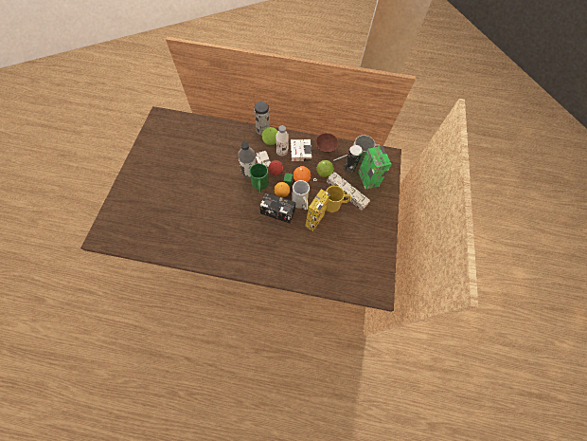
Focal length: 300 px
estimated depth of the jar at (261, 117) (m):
1.3
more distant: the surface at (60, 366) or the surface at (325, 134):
surface at (60, 366)
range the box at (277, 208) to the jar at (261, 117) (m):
0.4
